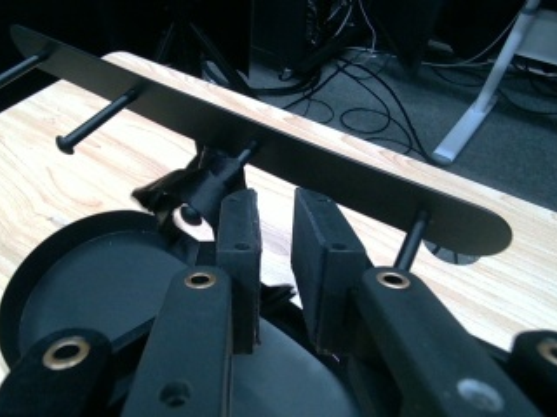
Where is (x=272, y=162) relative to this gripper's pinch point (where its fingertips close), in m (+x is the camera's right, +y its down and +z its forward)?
(-0.001, -0.024, 0.036)

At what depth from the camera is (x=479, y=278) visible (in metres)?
0.322

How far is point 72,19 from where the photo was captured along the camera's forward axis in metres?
0.987

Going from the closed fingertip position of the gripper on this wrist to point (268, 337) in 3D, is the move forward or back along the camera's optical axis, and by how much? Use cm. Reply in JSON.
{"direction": "forward", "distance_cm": 16.8}

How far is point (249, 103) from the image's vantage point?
483 millimetres

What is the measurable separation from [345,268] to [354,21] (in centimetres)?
185.7

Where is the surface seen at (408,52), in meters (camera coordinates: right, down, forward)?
(0.474, -0.575, 1.441)

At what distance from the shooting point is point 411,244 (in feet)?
0.397

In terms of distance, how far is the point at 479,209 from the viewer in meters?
0.118

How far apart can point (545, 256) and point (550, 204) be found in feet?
3.554

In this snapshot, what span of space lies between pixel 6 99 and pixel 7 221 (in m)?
0.681

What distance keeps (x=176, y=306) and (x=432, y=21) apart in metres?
1.459

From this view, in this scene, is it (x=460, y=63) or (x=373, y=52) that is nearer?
(x=460, y=63)

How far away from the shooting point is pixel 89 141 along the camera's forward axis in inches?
16.99

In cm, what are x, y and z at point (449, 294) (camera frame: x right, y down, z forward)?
(13.4, 6.8, 31.2)

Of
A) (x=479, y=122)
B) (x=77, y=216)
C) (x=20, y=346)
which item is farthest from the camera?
(x=479, y=122)

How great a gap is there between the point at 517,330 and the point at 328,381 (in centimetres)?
14.7

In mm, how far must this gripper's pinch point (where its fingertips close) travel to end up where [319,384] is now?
189

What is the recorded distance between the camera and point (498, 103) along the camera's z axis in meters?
1.563

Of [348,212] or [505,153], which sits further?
[505,153]

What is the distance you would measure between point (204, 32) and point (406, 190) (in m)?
1.438

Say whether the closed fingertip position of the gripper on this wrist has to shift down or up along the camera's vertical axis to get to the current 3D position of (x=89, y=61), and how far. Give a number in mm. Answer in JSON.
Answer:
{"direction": "up", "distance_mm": 74}

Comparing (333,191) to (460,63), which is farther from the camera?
(460,63)

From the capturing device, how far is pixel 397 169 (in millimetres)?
404

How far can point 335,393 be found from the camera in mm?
258

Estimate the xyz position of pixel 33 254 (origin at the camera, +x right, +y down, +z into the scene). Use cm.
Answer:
(-20.2, 3.8, 29.4)

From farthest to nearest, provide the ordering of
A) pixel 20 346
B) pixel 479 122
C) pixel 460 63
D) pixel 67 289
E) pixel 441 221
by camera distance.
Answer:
1. pixel 460 63
2. pixel 479 122
3. pixel 67 289
4. pixel 20 346
5. pixel 441 221
